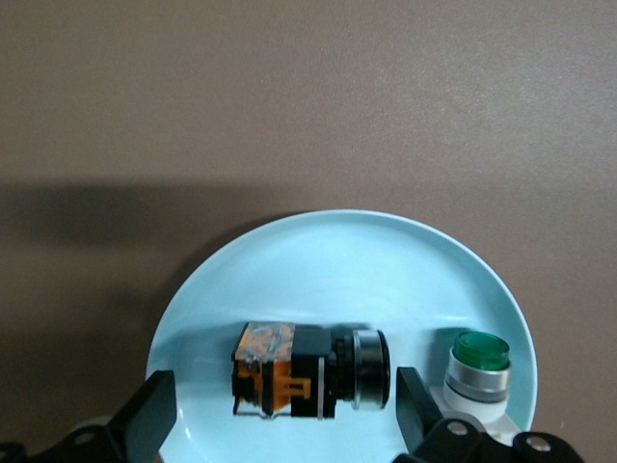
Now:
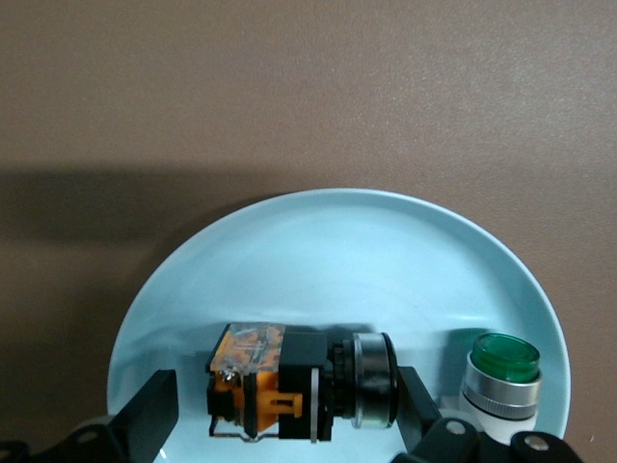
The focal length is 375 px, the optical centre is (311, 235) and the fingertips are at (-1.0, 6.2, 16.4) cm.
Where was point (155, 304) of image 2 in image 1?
[186, 306]
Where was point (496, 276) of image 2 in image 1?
[474, 283]
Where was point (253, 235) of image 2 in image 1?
[268, 248]
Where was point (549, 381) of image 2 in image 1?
[518, 370]
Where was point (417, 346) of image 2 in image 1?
[408, 342]
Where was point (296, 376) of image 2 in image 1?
[306, 363]
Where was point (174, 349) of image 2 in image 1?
[203, 342]
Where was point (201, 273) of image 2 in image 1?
[224, 280]
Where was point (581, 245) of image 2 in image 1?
[547, 256]
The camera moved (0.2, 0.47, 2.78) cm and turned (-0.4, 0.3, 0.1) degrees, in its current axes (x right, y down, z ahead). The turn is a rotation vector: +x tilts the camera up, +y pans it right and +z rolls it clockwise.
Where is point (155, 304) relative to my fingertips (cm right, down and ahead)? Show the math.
In image 1: (186, 306)
Lens distortion: small
Without the rotation = (186, 306) rotated by (0.4, -0.3, -0.1) degrees = (184, 304)
Parallax in x = 184 - 155 = 29 px
Pixels from centre = 184 - 311 = -127 px
Depth = (focal length * move right - pixels from centre * move ahead) / parallax = (375 * 0.2 - (-127) * 2.78) / 29 = (75 - (-353.06)) / 29 = 428.06 / 29 = 14.8 cm
Right of the camera = (x - centre x) * depth / focal length = (155 - 311) * 14.8 / 375 = -6.2 cm
Down from the camera = (y - centre y) * depth / focal length = (304 - 235) * 14.8 / 375 = 2.7 cm
Offset = (right, down, depth) - fingertips = (-6.2, 2.7, 14.8) - (-1.0, 6.2, 16.4) = (-5.2, -3.5, -1.6) cm
Would closing now pinch that exact spot? no
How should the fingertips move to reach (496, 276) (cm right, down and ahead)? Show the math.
In image 1: (474, 283)
Lens distortion: small
Without the rotation = (474, 283) rotated by (0.4, -0.3, -0.1) degrees = (472, 280)
Parallax in x = 472 - 496 = -24 px
Pixels from centre = 472 - 311 = 161 px
Depth = (focal length * move right - pixels from centre * move ahead) / parallax = (375 * 0.2 - 161 * 2.78) / (-24) = (75 - 447.58) / (-24) = -372.58 / (-24) = 15.5 cm
Right of the camera = (x - centre x) * depth / focal length = (496 - 311) * 15.5 / 375 = 7.6 cm
Down from the camera = (y - centre y) * depth / focal length = (276 - 235) * 15.5 / 375 = 1.7 cm
Offset = (right, down, depth) - fingertips = (7.6, 1.7, 15.5) - (-1.0, 6.2, 16.4) = (8.6, -4.5, -0.9) cm
Would closing now pinch that exact spot? no
